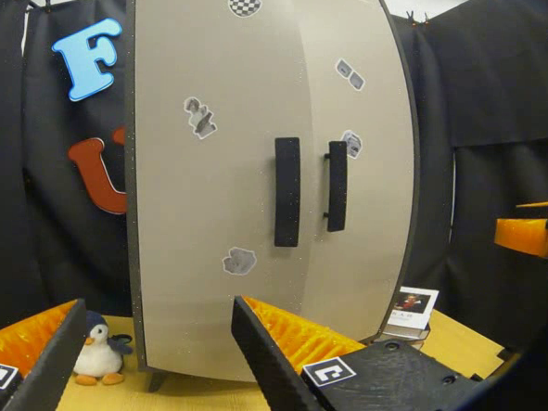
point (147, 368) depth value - 18.5 inches
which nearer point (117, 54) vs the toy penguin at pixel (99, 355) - the toy penguin at pixel (99, 355)
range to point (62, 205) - 35.0 inches
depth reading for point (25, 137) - 29.8 inches
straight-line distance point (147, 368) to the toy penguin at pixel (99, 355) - 8.1 inches
